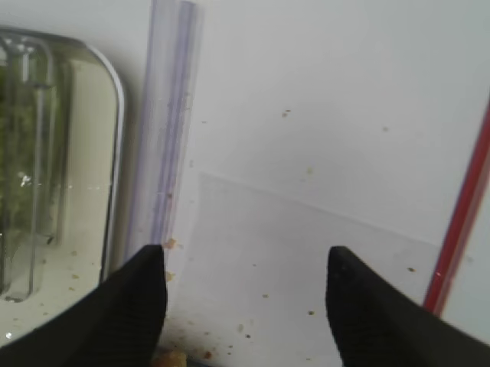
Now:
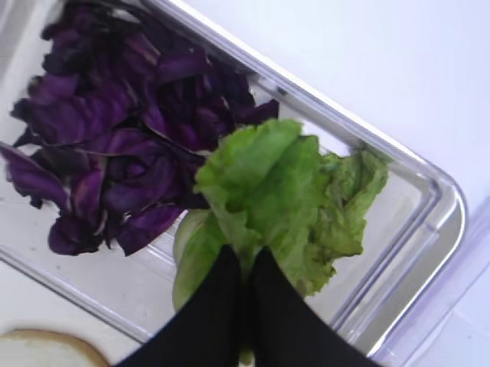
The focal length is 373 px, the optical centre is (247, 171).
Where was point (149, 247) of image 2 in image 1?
out of view
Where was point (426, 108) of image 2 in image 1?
out of view
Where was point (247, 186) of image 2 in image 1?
out of view
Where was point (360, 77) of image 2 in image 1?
out of view
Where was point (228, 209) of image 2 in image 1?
out of view
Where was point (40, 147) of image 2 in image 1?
out of view
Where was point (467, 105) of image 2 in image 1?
out of view
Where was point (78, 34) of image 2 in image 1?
out of view
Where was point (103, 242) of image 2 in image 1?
out of view
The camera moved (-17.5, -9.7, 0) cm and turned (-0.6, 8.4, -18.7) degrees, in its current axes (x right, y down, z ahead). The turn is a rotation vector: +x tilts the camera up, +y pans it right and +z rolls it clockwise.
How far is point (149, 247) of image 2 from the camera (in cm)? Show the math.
In image 1: out of view, so can't triangulate
Depth ≈ 21.7 cm
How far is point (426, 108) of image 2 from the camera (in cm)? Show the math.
In image 1: out of view, so can't triangulate
Depth ≈ 19.3 cm
